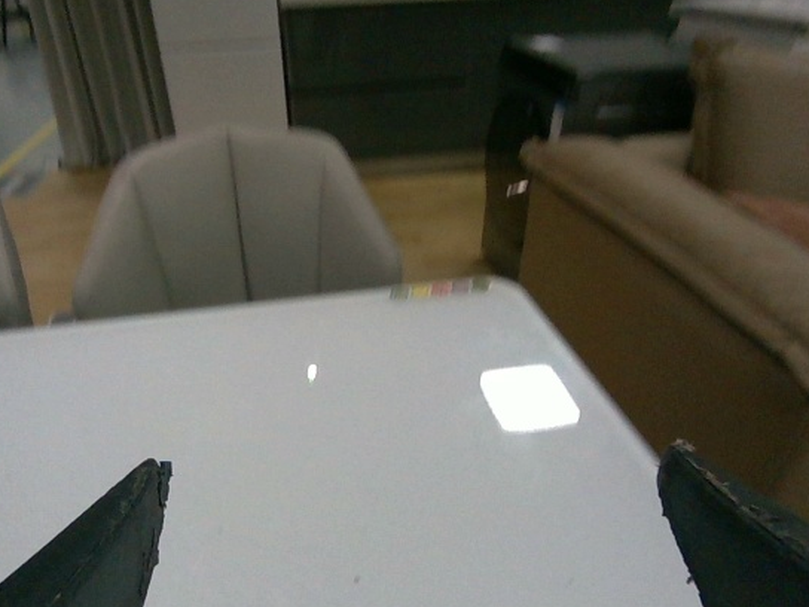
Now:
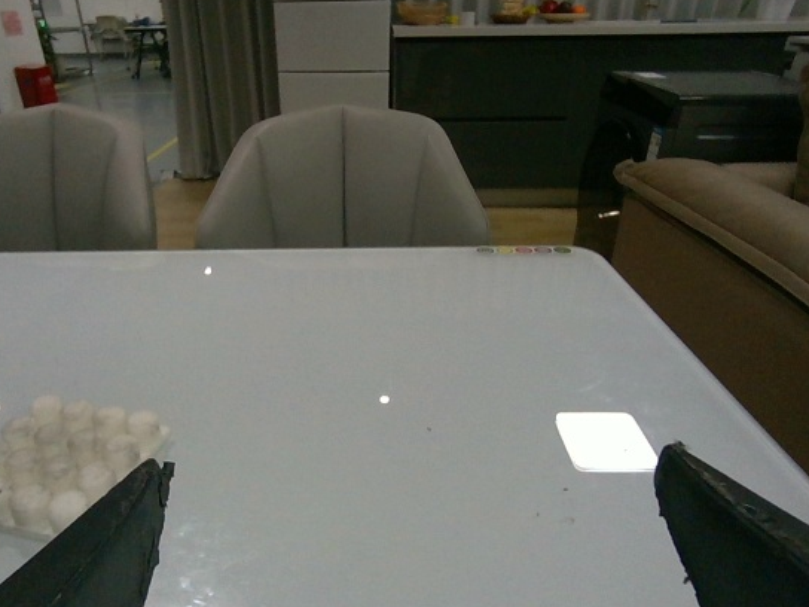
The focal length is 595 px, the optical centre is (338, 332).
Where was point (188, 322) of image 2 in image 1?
[70, 431]
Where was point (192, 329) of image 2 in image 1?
[76, 443]
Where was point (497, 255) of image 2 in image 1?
[411, 293]
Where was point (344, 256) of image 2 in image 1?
[245, 311]
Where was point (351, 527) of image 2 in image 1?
out of view
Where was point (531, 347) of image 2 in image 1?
[455, 426]
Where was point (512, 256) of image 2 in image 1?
[426, 294]
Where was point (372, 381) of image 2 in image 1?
[287, 500]
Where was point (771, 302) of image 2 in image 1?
[678, 296]
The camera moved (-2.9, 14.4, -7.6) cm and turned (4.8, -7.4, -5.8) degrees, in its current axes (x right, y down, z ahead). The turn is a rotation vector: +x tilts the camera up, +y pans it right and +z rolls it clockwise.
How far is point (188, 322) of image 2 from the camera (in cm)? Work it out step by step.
Match in image 1: (70, 431)
Lens distortion: small
Corrected for the turn = (70, 431) rotated by (-4.8, 7.4, 5.8) degrees = (144, 454)
Shift in y = 454 - 322 = 132 px
Pixels from centre = 454 - 332 = 122 px
Depth = (focal length * move down - pixels from centre * move ahead) / shift = (595 * 14.4 - 122 * (-7.6)) / 132 = (8568 - (-927.2)) / 132 = 9495.2 / 132 = 71.9 cm
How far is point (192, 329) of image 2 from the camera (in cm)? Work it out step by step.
Match in image 1: (76, 443)
Lens distortion: small
Corrected for the turn = (76, 443) rotated by (-4.8, 7.4, 5.8) degrees = (148, 466)
Shift in y = 466 - 329 = 137 px
Pixels from centre = 466 - 332 = 134 px
Depth = (focal length * move down - pixels from centre * move ahead) / shift = (595 * 14.4 - 134 * (-7.6)) / 137 = (8568 - (-1018.4)) / 137 = 9586.4 / 137 = 70.0 cm
